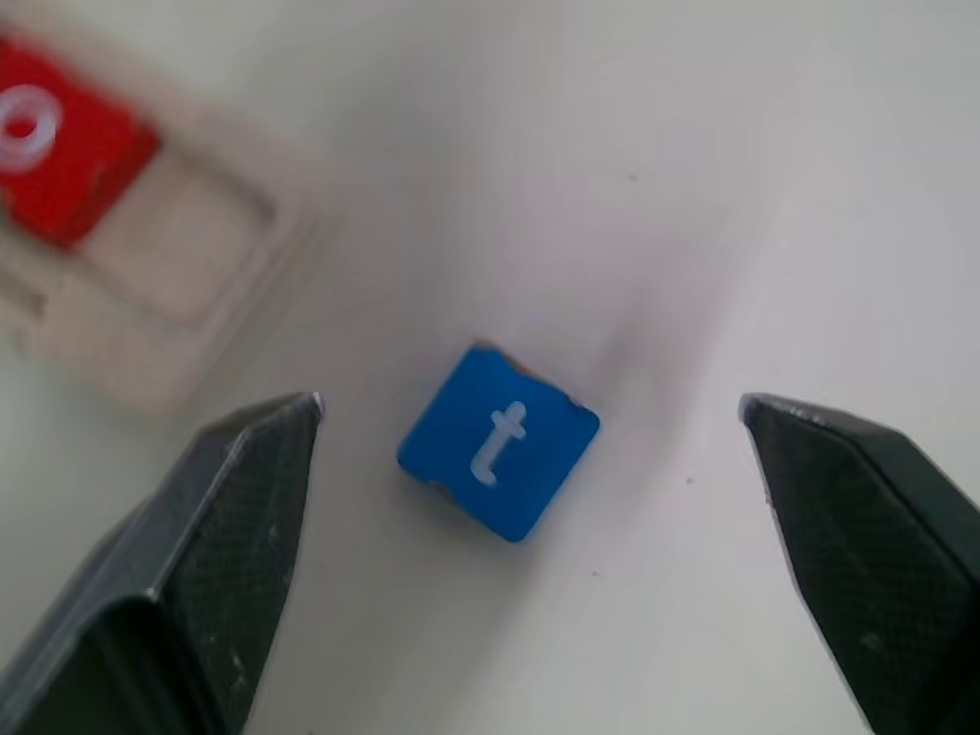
Viewing this photo upside down, on which side of the red block near x=77, y=149 does the blue block near x=501, y=437 appear: left or right?
left
If the red block near x=77, y=149 and the blue block near x=501, y=437 were accidentally swapped, on which side of the red block near x=77, y=149 would the blue block near x=501, y=437 then be, left or right?
left
